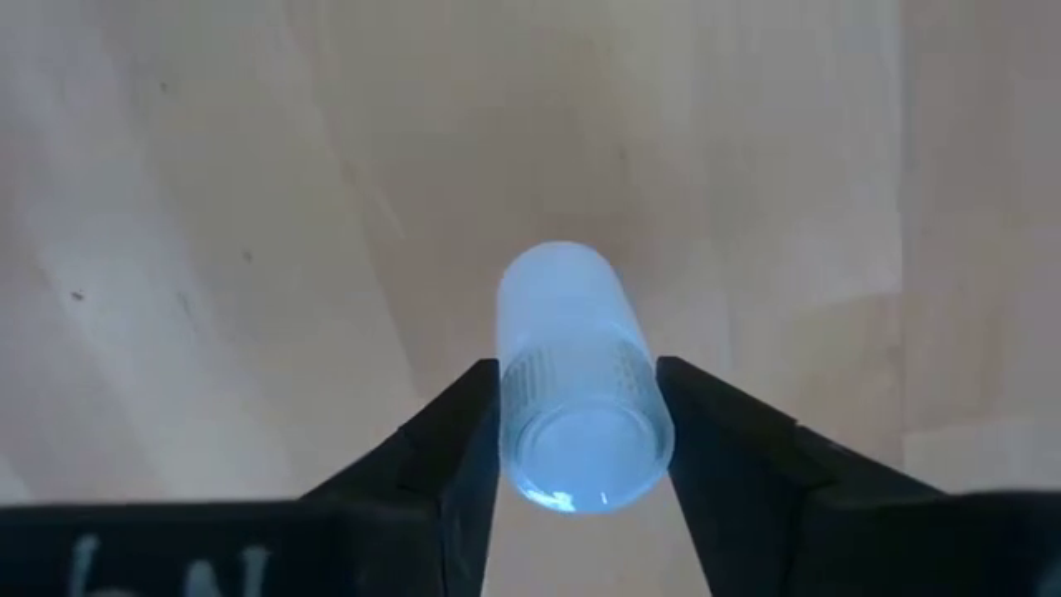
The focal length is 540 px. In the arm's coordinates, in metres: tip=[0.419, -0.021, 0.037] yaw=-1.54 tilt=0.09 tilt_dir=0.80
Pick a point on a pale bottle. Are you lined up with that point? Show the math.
Pale bottle: at (571, 398)
Spot straight below the gripper: (579, 385)
Error right in the picture: about -0.002 m
Error up in the picture: about 0.006 m (as if seen from straight overhead; perspective puts the point's pixel below the landing spot)
Picture right, in the arm's axes = (cos(yaw), sin(yaw)) = (cos(-1.54), sin(-1.54)) = (0.031, -1.000)
Picture up, in the arm's axes = (-sin(yaw), cos(yaw)) = (1.000, 0.031)
Move = error right * picture right + error up * picture up = -0.002 * (0.031, -1.000) + 0.006 * (1.000, 0.031) = (0.006, 0.002) m
Goal = tip + move = (0.419, -0.021) + (0.006, 0.002) = (0.425, -0.019) m
Distance to move = sqrt(0.006^2 + 0.002^2) = 0.006 m
Lined up (within 0.02 m)? 0.006 < 0.02, so yes
